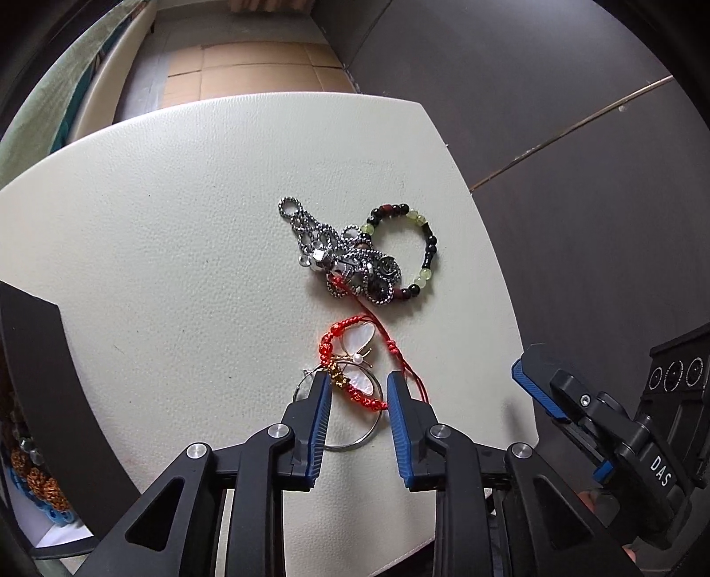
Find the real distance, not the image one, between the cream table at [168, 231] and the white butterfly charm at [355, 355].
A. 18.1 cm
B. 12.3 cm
B
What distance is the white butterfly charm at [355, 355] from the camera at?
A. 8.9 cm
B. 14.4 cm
B
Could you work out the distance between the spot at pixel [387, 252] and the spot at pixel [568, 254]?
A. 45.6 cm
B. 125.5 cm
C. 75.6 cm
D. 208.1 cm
A
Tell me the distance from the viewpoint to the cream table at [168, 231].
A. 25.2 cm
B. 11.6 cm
B
